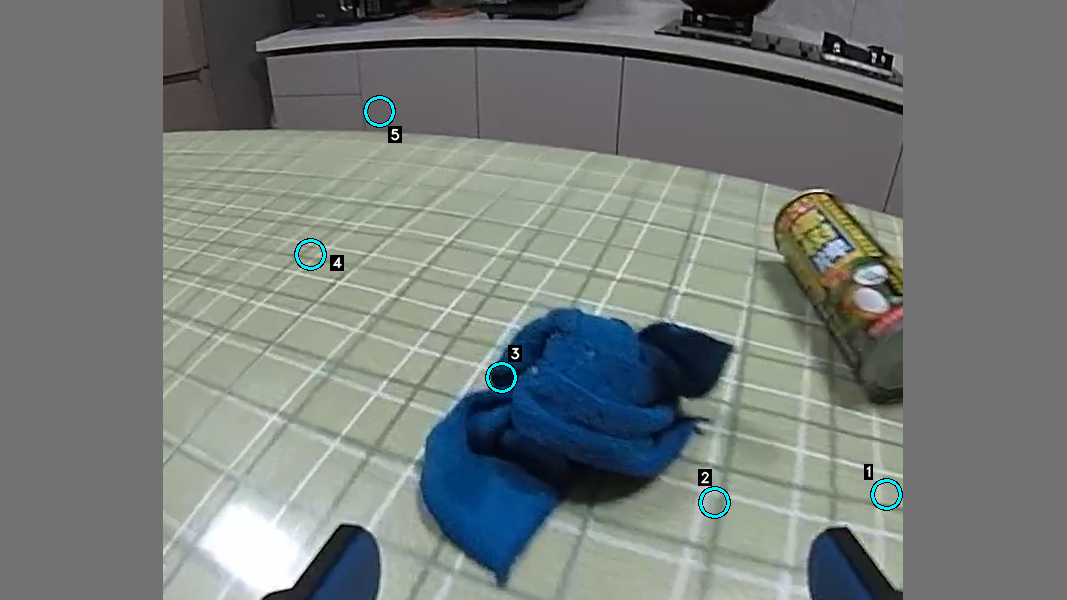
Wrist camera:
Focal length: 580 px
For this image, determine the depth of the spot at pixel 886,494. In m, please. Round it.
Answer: It's 0.19 m away.
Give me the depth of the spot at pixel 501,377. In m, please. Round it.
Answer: 0.22 m, roughly.
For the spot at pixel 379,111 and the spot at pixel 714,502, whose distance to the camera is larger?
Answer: The spot at pixel 379,111 is deeper.
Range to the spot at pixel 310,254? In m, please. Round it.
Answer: The camera is 0.36 m from the spot at pixel 310,254.
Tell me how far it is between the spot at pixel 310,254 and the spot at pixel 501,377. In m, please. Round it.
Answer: It comes to 0.20 m.
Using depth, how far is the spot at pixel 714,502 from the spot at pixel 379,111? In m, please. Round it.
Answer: 1.85 m
